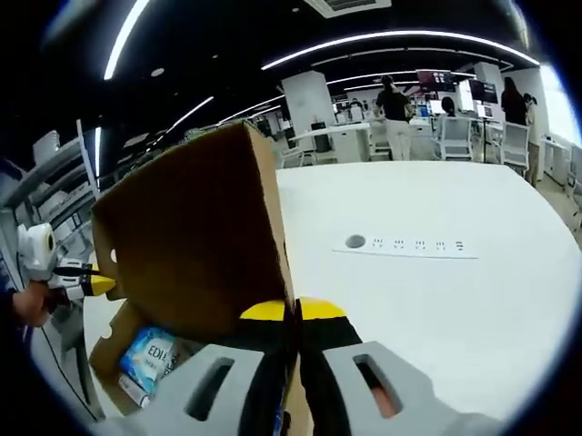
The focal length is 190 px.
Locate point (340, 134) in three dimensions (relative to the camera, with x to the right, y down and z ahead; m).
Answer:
(0.761, -1.248, 2.753)

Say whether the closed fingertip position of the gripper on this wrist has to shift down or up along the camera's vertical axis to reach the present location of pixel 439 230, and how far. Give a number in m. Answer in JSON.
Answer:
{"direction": "up", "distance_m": 0.023}

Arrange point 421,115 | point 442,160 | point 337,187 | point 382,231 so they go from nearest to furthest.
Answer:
1. point 382,231
2. point 337,187
3. point 442,160
4. point 421,115

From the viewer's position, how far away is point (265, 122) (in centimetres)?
521.4

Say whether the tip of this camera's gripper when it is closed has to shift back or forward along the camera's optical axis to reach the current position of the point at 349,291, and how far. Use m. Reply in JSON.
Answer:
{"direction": "forward", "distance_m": 0.132}

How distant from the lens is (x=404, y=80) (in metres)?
3.731

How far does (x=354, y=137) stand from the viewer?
2.665 m

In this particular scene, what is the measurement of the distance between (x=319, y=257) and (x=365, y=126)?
2872 mm

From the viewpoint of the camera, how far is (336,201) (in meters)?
0.535

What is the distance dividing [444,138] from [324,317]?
2.444m

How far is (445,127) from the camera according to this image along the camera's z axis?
4.840 feet

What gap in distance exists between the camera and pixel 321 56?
138.88 inches

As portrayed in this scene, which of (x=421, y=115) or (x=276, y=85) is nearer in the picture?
(x=421, y=115)

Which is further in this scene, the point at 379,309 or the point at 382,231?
the point at 382,231

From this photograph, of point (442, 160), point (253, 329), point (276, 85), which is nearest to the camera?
point (253, 329)

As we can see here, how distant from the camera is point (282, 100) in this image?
493.7cm

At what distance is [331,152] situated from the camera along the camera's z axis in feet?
13.571

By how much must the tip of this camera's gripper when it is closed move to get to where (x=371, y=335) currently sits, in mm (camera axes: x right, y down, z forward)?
(86, 93, 57)

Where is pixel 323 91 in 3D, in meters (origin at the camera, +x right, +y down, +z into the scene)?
(0.889, -3.496, 4.574)

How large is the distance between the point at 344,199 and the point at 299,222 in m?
0.154

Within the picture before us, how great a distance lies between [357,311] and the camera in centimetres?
22.5

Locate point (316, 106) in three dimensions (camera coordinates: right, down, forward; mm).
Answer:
(702, -3031, 4750)

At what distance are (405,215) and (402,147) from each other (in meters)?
2.254

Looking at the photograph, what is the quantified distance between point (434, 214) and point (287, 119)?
5572mm

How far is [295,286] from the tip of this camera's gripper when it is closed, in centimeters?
18.0

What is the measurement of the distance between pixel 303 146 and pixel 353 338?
4.527 meters
